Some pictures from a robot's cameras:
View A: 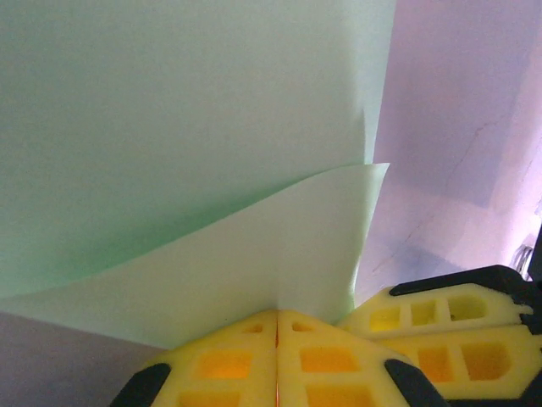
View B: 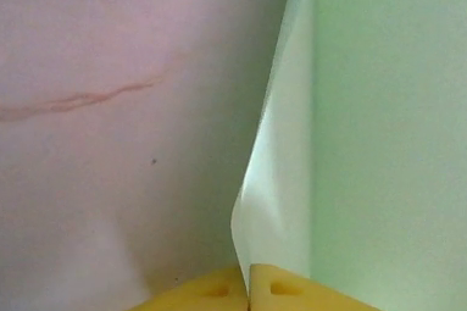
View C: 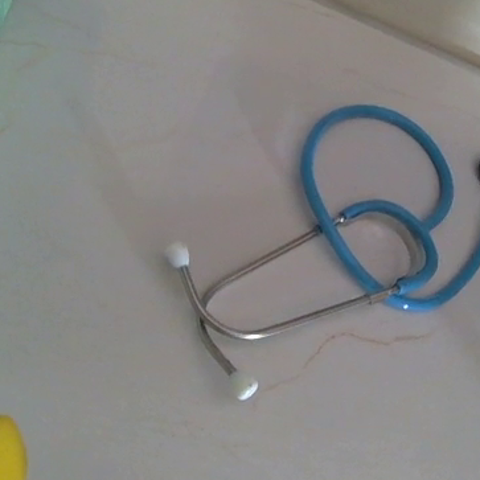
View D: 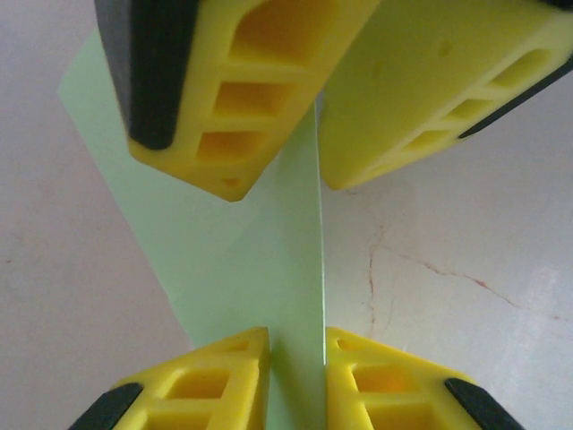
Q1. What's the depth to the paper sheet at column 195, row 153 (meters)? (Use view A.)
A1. 0.064 m

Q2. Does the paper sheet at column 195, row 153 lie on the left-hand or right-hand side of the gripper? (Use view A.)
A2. left

